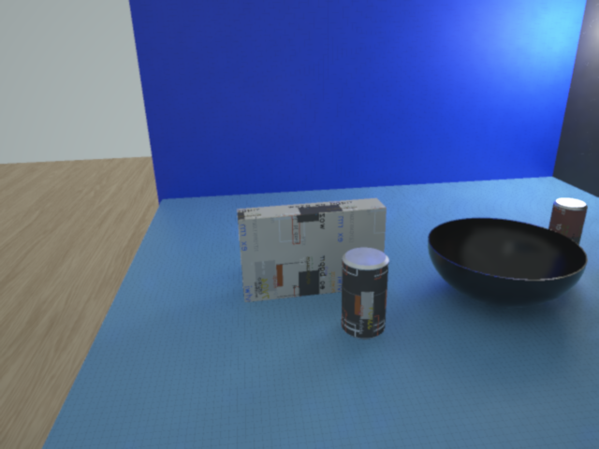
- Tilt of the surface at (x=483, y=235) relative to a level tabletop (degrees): 65
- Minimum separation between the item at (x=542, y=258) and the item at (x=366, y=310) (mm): 104
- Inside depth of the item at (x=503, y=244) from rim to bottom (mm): 87
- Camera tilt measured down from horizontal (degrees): 22
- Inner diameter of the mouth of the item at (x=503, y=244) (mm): 235
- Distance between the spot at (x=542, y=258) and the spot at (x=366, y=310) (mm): 372
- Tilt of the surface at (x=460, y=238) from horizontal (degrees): 63
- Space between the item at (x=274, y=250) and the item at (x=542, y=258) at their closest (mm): 72
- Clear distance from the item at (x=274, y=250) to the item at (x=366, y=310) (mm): 76
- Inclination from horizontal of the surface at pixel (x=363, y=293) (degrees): 90
